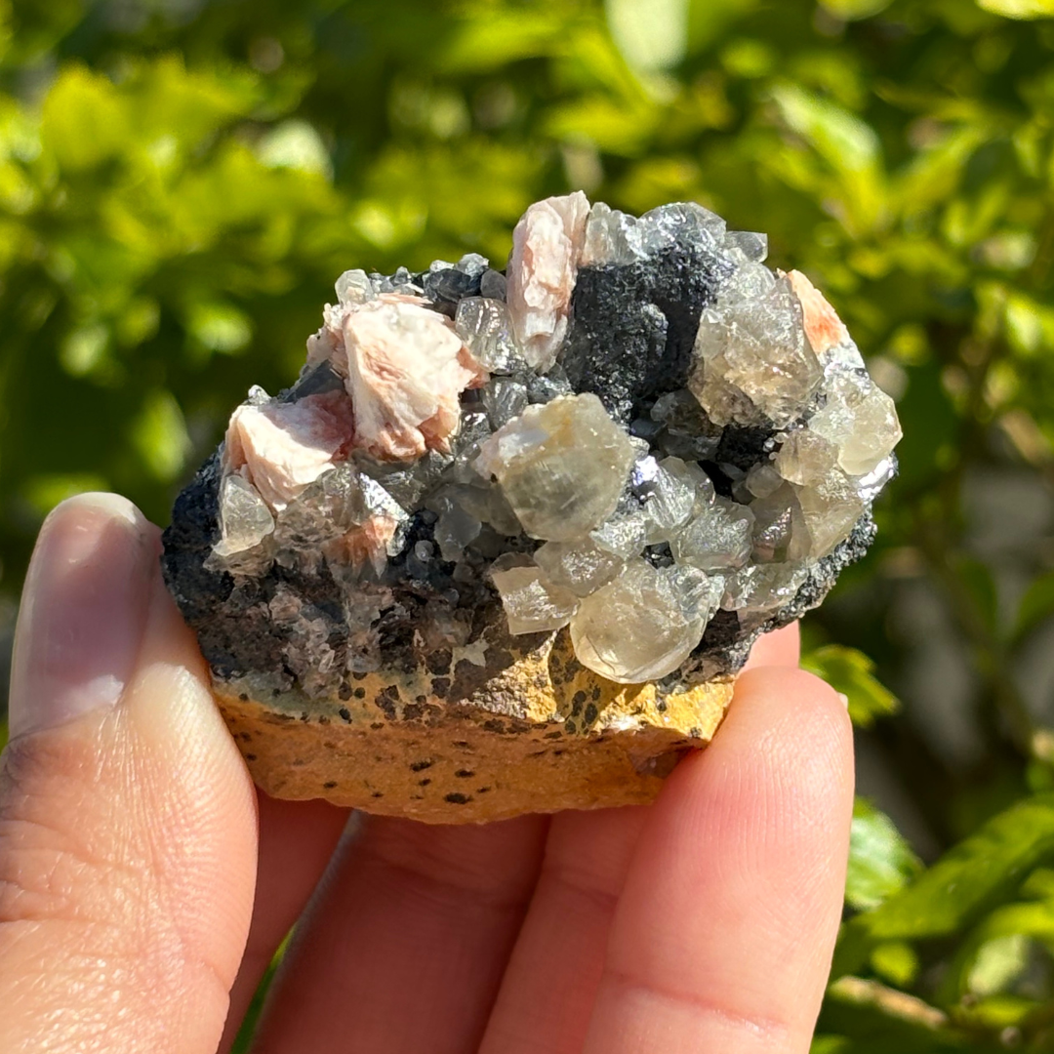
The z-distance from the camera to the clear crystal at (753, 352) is 11.6cm.
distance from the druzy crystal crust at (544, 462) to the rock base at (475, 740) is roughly 2.2cm
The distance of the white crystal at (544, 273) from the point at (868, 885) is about 6.2cm.
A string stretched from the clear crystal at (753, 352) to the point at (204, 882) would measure 5.0cm.
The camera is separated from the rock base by 12.3cm.
